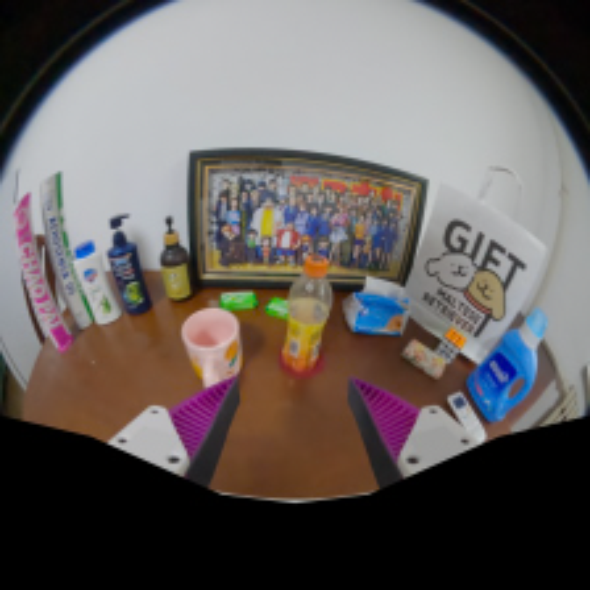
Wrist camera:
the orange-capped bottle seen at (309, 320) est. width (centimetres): 5.2
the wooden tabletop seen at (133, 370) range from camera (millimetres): 344
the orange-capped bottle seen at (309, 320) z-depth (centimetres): 32.2
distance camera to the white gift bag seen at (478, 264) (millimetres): 383
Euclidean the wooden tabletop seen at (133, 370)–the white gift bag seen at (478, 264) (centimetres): 74.9
